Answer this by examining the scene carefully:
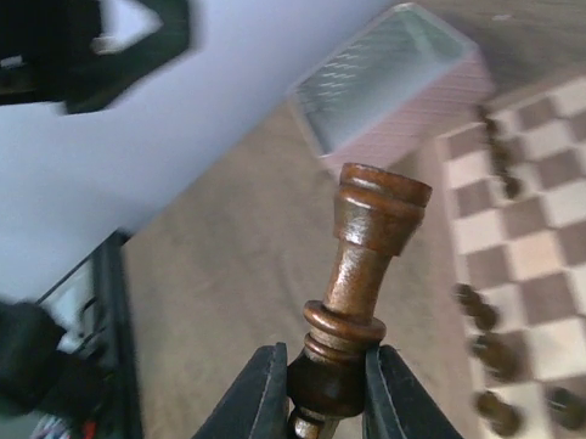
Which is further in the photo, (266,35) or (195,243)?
(266,35)

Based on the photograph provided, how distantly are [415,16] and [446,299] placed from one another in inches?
14.20

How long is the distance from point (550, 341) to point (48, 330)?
0.415 m

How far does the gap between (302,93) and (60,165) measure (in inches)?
14.39

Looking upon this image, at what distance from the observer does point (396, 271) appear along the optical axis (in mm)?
378

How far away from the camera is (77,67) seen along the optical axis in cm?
16.6

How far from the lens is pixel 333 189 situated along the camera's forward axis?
48.9 cm

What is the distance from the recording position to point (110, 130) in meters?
0.683

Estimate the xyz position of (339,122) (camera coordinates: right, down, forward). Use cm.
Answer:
(5.5, -11.5, 55.4)

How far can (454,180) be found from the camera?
36.4 cm

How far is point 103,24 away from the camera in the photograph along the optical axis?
0.562ft

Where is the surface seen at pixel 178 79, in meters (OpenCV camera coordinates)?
(-0.165, -0.201, 0.682)

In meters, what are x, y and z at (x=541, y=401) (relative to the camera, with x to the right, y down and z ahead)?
(0.128, 0.094, 0.239)

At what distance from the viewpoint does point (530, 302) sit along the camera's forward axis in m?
0.272

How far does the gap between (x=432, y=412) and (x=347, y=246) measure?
32mm

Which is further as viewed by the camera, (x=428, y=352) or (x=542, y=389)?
(x=428, y=352)

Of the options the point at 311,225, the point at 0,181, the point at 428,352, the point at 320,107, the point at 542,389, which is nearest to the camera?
the point at 542,389

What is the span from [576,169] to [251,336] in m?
0.297

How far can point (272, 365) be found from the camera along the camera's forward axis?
0.082m

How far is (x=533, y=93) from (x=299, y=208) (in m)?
0.249

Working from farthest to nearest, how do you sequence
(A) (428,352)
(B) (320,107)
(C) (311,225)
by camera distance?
(B) (320,107)
(C) (311,225)
(A) (428,352)

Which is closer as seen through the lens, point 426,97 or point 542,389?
point 542,389

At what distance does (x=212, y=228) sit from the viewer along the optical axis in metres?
0.589
